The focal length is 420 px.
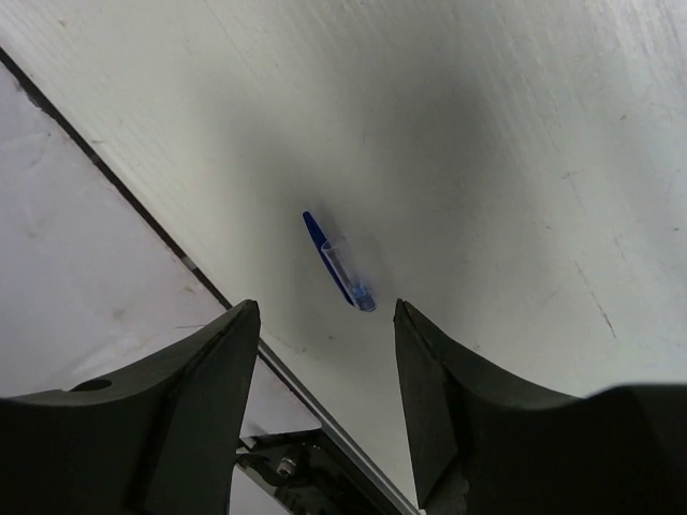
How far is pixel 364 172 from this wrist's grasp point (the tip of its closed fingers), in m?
0.052

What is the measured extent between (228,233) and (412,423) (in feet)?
0.394

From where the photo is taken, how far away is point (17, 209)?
0.230m

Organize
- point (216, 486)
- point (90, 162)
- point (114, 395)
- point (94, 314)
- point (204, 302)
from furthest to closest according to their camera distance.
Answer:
point (94, 314) > point (204, 302) > point (90, 162) > point (216, 486) > point (114, 395)

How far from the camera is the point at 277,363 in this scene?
237mm

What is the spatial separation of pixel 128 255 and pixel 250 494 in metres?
0.250

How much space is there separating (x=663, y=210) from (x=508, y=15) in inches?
2.96

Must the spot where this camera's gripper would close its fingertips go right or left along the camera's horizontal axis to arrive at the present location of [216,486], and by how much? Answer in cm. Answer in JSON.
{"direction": "left", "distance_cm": 2.5}

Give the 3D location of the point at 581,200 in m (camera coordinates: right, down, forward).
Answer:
(0.076, -0.020, 0.133)

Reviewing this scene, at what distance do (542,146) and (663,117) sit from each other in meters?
0.031

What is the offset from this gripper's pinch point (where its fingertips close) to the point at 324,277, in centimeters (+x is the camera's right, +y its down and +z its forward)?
(-0.2, -1.1, 3.8)

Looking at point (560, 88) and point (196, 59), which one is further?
point (196, 59)

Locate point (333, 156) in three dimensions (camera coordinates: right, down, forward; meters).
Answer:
(-0.004, -0.039, 0.153)

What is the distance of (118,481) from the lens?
0.202 feet

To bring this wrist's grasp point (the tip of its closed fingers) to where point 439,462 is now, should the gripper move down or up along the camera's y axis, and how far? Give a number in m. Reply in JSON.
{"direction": "down", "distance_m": 0.023}

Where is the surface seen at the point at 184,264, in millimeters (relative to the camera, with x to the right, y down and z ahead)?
(-80, 0, 210)

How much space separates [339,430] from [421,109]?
0.198m

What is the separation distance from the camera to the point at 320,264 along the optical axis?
0.603ft

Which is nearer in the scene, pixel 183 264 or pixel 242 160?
pixel 242 160

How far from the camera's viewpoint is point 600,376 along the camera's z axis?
170 mm

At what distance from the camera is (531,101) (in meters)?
0.122

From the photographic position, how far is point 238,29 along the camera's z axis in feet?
0.451

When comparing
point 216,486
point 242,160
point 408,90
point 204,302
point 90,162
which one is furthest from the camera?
point 204,302

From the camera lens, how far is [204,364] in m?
0.091

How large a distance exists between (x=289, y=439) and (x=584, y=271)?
212 millimetres

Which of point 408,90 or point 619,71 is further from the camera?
point 408,90

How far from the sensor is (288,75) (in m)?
0.141
